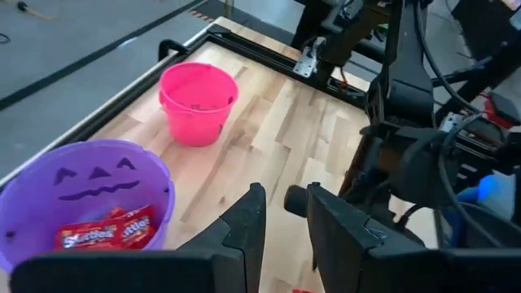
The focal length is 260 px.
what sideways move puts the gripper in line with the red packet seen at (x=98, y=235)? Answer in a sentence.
The lateral offset of the red packet seen at (x=98, y=235) from the gripper fingertips is 24.0 cm to the left.
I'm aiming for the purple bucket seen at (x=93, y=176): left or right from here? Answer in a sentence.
With the gripper as reference, the purple bucket seen at (x=93, y=176) sits to the left.
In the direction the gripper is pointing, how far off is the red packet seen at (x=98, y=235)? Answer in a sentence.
The remaining forward travel before the fingers are even with the red packet seen at (x=98, y=235) is 20.4 cm.
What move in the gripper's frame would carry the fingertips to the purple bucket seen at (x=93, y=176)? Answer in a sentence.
Using the gripper's own axes, the move from the fingertips to the purple bucket seen at (x=93, y=176) is 25.3 cm to the left, 10.9 cm down and 24.1 cm forward.
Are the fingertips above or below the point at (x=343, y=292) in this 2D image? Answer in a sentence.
The fingertips appear above the point at (x=343, y=292) in the 2D image.
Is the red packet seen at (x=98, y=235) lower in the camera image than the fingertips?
Yes.
